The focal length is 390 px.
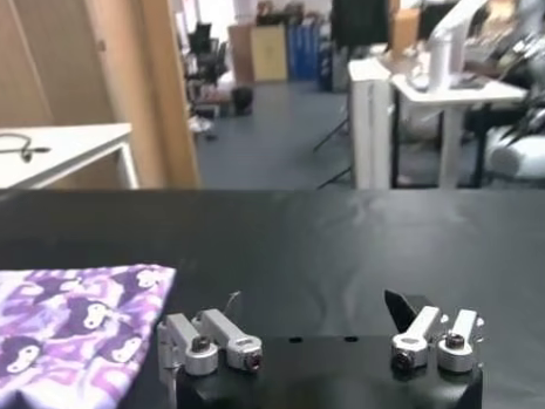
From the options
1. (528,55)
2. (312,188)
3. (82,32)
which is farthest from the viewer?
(312,188)

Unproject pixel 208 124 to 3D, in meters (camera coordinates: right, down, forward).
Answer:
(-0.758, -0.945, 4.643)

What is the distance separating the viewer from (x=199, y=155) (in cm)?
375.0

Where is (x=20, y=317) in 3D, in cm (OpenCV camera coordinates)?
(-23.5, 10.5, 37.2)

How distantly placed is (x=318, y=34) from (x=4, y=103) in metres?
5.98

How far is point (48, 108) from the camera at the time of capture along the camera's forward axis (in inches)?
88.07

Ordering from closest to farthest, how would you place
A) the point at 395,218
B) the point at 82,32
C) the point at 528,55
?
1. the point at 395,218
2. the point at 82,32
3. the point at 528,55

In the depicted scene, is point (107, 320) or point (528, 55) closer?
point (107, 320)

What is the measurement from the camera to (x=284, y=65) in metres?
7.46

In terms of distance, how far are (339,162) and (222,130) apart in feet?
6.10

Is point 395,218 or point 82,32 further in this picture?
point 82,32

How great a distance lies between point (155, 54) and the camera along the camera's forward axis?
228.6 centimetres

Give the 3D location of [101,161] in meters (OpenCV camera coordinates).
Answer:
(-0.990, -0.251, 2.297)

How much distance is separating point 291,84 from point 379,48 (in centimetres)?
547.5

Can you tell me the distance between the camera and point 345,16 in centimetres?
206.7

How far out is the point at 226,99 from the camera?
17.363 ft

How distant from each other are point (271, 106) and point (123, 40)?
3.62 meters

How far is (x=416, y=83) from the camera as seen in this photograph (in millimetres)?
1433

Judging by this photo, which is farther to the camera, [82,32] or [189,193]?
[82,32]

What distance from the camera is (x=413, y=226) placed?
1.704 feet

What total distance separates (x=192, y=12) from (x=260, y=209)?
20.801ft

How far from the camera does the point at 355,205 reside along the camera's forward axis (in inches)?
23.50

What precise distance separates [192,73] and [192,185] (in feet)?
12.63
